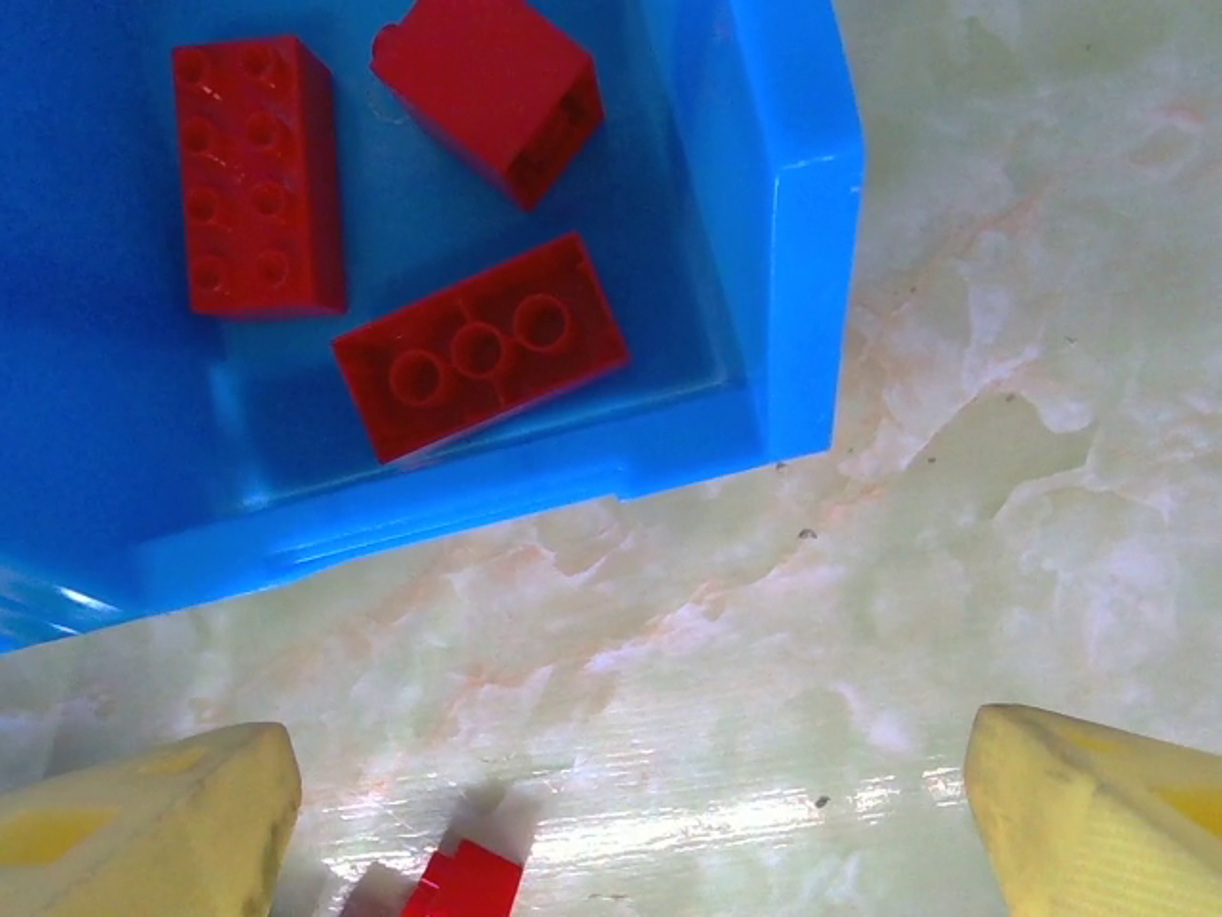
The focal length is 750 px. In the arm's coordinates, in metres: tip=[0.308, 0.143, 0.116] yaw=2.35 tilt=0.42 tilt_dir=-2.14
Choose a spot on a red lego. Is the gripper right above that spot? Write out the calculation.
Red lego: pixel (468, 889)
Going straight down, the gripper lands at: (666, 588)
Offset right in the image ≈ -0.051 m
Offset up in the image ≈ -0.073 m
Image right, in the arm's axes = (cos(yaw), sin(yaw)) = (cos(2.35), sin(2.35)) = (-0.703, 0.711)
Image up, in the arm's axes = (-sin(yaw), cos(yaw)) = (-0.711, -0.703)
Move = offset right × image right + offset up × image up = -0.051 × (-0.703, 0.711) + (-0.073) × (-0.711, -0.703) = (0.088, 0.015) m
Goal = tip + move = (0.308, 0.143) + (0.088, 0.015) = (0.396, 0.158) m
Length of the move = √(0.088² + 0.015²) = 0.089 m
Lined up (within 0.02 m)? 0.089 ≥ 0.02, so no
